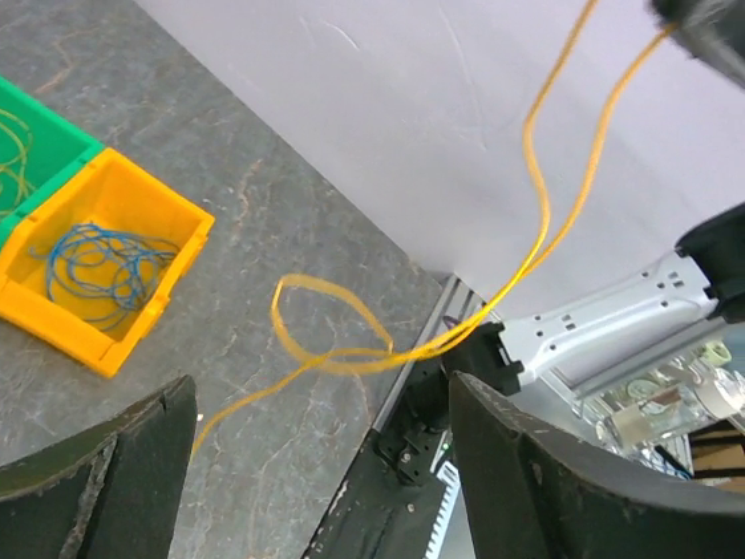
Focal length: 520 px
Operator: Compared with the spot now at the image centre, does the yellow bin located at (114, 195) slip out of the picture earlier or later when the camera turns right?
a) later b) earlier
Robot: b) earlier
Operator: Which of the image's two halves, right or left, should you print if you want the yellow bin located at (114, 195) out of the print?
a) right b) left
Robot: a) right
